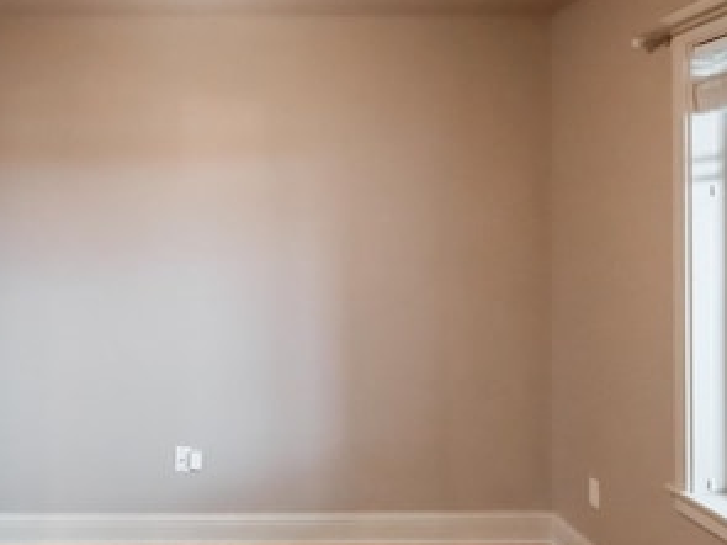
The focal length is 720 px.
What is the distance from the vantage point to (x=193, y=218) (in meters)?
3.39

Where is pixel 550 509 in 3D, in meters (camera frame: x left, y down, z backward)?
(-0.86, 1.14, -3.81)

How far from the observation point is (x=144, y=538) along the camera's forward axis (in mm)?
3393

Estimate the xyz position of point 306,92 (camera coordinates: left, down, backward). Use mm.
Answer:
(292, -883, -3486)

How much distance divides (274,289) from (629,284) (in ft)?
4.95

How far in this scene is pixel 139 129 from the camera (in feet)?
10.9

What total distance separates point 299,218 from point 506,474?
161 cm

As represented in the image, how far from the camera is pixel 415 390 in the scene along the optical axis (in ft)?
12.0

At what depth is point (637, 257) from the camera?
3066 millimetres

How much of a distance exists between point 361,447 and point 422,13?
6.99ft

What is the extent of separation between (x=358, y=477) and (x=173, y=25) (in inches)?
93.7

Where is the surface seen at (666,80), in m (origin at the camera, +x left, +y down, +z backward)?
(-1.06, -0.71, -2.85)

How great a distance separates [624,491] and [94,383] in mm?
2341

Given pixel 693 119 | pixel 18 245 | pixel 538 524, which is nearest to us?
pixel 693 119

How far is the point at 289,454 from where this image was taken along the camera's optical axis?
3.54 meters

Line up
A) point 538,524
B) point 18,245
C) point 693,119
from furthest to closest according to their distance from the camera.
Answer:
point 538,524
point 18,245
point 693,119

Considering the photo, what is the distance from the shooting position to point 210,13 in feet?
10.9

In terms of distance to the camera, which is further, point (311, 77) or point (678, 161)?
point (311, 77)

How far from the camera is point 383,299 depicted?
3.61m

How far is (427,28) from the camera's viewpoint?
11.8ft

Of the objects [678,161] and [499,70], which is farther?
[499,70]

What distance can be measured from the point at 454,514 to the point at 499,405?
22.4 inches

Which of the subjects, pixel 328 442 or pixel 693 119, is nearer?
pixel 693 119
